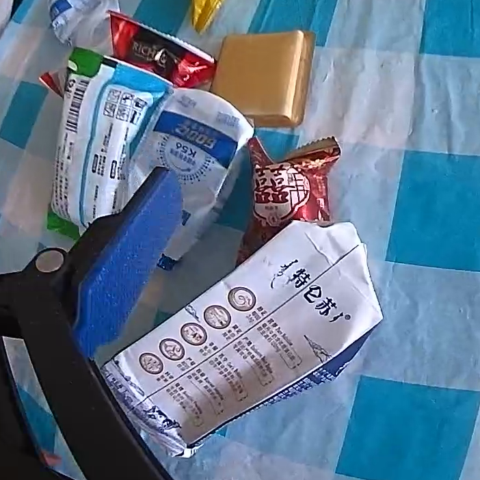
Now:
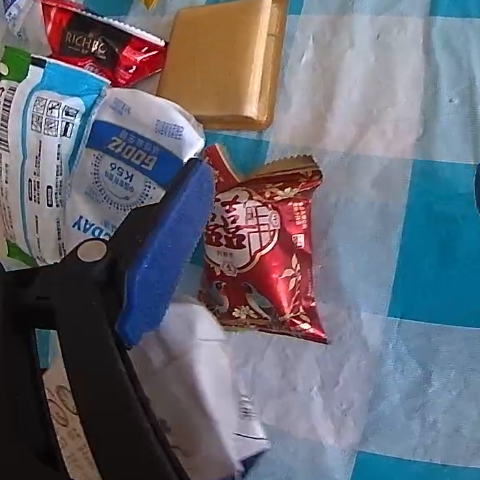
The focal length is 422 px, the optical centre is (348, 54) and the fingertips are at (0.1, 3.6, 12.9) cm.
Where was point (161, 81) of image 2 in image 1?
[212, 88]
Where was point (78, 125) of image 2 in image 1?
[144, 115]
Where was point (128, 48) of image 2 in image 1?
[184, 60]
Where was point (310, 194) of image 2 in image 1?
[328, 171]
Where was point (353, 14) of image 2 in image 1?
[364, 48]
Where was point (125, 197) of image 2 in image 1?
[187, 169]
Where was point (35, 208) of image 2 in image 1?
[98, 179]
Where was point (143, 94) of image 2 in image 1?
[206, 93]
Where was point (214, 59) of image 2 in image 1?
[258, 73]
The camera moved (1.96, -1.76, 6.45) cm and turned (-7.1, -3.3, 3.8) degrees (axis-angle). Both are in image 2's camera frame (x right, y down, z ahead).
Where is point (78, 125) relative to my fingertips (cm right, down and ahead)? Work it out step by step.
Same point in image 1: (144, 115)
Lens distortion: too large to triangulate
Depth ≈ 15.0 cm
Right of the camera ≈ -11.4 cm
Down from the camera ≈ 3.0 cm
Offset = (right, down, depth) - fingertips = (-11.4, 3.0, 15.0) - (0.1, 3.6, 12.9) = (-11.5, -0.6, 2.1) cm
Between the fingers? no
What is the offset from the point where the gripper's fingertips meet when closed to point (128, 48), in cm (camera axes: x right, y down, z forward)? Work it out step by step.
Same point in image 1: (184, 60)
Lens distortion: too large to triangulate
Depth ≈ 18.2 cm
Right of the camera ≈ -10.5 cm
Down from the camera ≈ -0.3 cm
Offset = (right, down, depth) - fingertips = (-10.5, -0.3, 18.2) - (0.1, 3.6, 12.9) = (-10.6, -3.9, 5.3) cm
Between the fingers? no
